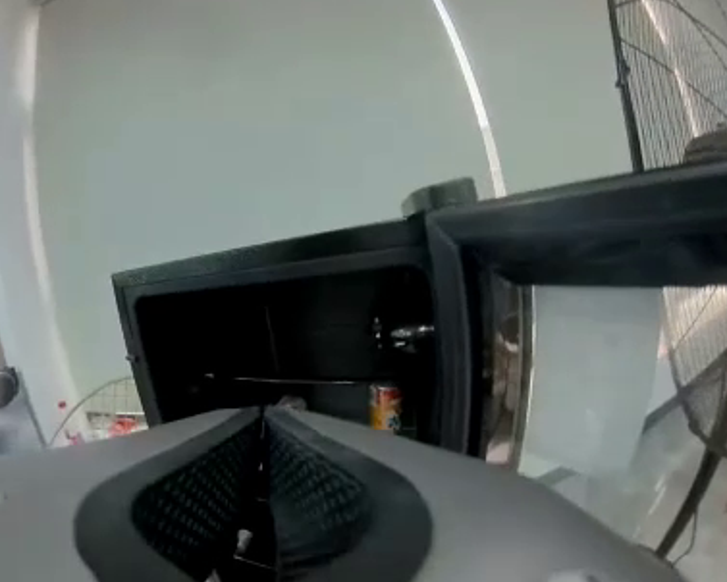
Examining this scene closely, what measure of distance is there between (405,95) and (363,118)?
6.88 inches

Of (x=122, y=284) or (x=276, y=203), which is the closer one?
(x=122, y=284)

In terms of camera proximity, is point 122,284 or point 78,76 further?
point 78,76

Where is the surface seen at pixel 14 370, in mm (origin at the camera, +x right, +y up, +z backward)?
(-1179, -338, -540)

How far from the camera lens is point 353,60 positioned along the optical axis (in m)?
0.841

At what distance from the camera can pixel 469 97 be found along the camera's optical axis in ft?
3.071

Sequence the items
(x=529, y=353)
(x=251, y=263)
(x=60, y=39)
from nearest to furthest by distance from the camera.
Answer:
(x=529, y=353), (x=251, y=263), (x=60, y=39)

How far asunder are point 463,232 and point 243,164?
891 millimetres

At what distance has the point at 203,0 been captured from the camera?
68.4cm

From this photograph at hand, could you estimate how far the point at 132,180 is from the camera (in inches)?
29.68

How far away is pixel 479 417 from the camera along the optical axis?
172 mm

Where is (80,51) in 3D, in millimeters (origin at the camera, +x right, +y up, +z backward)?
(-1100, 1035, -593)

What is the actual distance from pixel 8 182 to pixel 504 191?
1861 mm

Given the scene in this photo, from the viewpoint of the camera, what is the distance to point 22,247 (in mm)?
592

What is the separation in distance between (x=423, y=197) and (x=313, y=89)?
0.913 metres

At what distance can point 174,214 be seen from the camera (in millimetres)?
814

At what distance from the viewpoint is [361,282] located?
0.551 meters

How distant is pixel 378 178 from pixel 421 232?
0.776 m

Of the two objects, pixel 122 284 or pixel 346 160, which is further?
pixel 346 160

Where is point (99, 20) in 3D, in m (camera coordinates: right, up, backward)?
(-1.015, 1.184, -0.585)

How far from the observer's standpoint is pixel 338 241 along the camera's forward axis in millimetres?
225

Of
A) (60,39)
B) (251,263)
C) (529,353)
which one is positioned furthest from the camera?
(60,39)

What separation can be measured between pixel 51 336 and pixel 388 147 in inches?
57.24
